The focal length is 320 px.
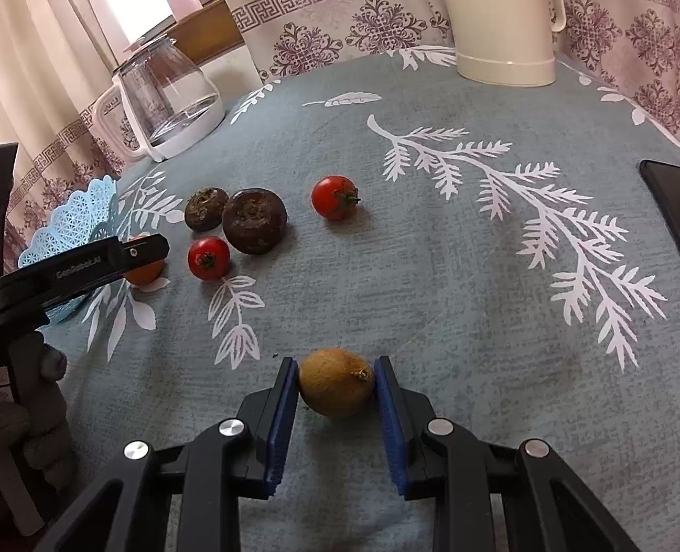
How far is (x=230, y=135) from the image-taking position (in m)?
0.378

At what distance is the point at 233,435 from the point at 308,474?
52 mm

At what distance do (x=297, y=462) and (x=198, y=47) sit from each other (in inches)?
29.16

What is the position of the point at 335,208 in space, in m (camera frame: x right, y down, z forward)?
(-0.003, -0.039, 0.187)

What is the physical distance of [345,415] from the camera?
0.112 meters

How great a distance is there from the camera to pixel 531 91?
247 mm

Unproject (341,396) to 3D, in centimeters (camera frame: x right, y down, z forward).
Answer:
(0.1, 4.2, 10.7)

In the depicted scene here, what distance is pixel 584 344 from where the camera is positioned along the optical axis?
102 millimetres

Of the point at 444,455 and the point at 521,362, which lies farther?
the point at 521,362

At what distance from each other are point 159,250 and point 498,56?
0.369 m

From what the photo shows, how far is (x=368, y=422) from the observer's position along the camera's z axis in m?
0.115

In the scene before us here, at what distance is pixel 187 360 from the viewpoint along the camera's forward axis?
0.534 ft

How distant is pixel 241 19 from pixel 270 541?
647 millimetres

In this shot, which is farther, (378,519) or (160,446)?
(160,446)

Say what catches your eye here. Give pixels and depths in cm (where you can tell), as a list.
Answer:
- brownish-yellow fruit (336, 382): 10.7 cm
- orange (146, 272)

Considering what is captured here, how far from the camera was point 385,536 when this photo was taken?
3.21 inches

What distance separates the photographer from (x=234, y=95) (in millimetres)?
601

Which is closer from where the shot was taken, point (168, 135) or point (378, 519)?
point (378, 519)
